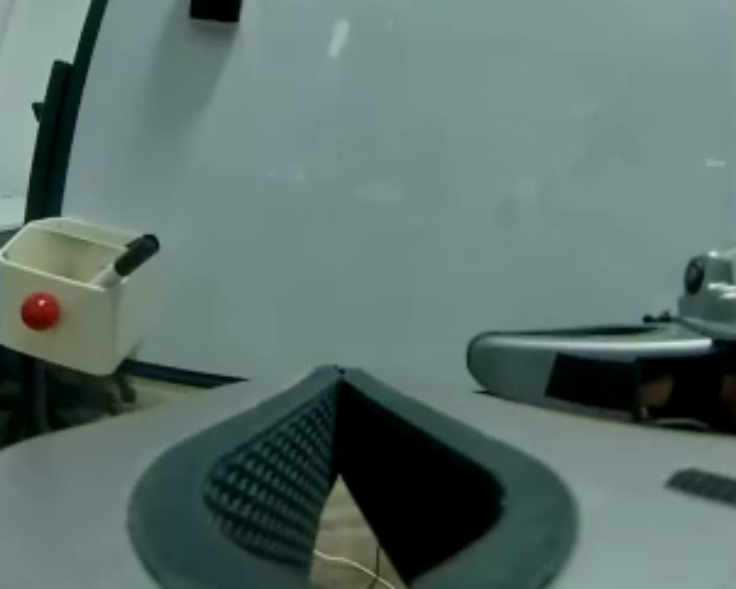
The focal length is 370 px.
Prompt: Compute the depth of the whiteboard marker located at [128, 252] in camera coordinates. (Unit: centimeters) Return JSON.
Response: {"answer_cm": 25.4}

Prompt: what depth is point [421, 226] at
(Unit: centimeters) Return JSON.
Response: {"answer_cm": 41.1}

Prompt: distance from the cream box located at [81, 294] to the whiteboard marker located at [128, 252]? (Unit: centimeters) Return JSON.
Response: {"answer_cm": 5.5}

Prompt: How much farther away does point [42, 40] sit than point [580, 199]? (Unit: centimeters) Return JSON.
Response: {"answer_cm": 75.0}

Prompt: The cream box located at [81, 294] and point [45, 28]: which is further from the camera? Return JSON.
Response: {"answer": "point [45, 28]"}

